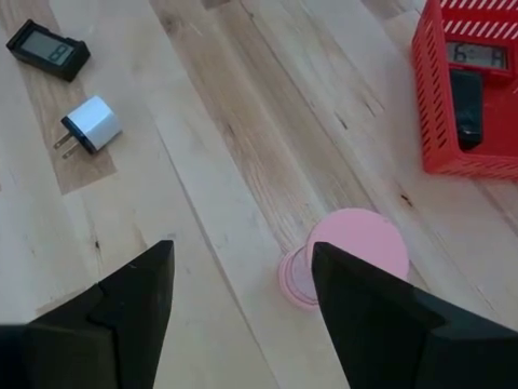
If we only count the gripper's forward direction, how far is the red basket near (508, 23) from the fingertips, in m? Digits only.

0.215

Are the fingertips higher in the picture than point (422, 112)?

no

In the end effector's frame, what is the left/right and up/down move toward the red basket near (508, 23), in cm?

right 22.8, up 8.7

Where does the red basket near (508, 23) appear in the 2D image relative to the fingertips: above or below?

above

